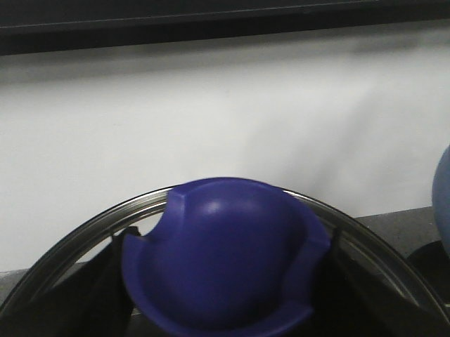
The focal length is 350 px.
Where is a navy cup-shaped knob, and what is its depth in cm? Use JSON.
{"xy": [232, 254], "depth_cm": 10.8}
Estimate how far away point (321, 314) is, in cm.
9.1
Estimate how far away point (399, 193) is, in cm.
53.5
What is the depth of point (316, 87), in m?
0.41
